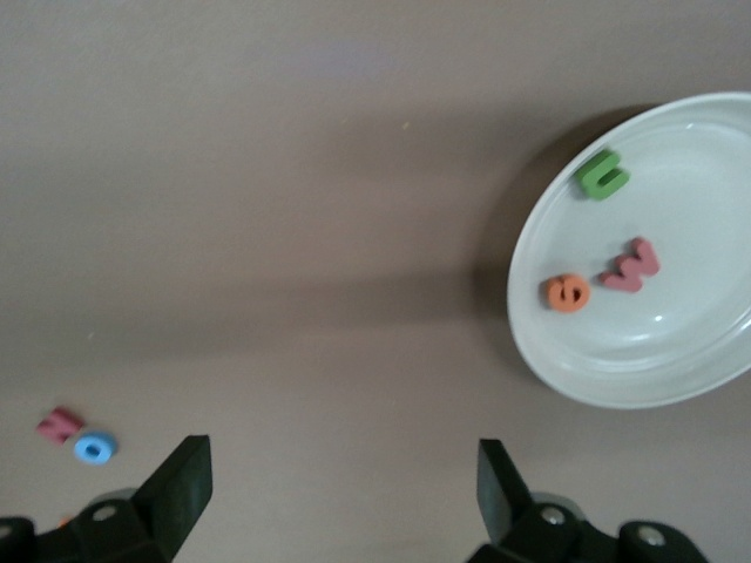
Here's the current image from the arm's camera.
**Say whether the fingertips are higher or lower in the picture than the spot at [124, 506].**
Higher.

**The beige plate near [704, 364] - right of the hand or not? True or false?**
True.

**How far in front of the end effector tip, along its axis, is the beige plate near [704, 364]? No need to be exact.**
Around 14 centimetres.

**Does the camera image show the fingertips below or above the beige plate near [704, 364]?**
Below.

